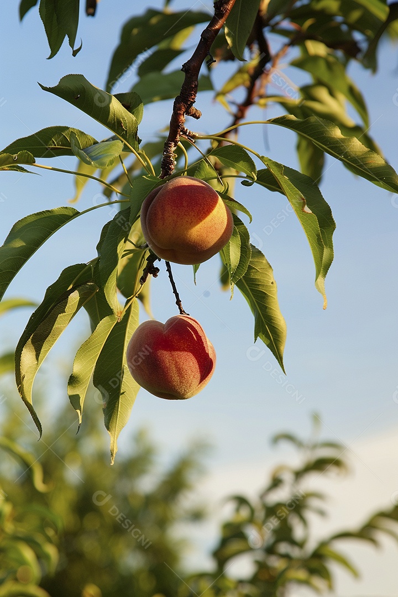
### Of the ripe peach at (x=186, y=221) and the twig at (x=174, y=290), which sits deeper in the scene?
the twig

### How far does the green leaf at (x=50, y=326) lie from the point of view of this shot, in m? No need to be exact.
about 0.63 m

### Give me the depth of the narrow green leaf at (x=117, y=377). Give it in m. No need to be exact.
about 0.67 m

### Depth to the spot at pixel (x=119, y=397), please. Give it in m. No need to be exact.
about 0.66 m

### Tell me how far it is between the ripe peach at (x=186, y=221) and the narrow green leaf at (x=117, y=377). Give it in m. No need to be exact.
about 0.17 m

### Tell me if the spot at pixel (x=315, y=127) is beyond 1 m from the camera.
no

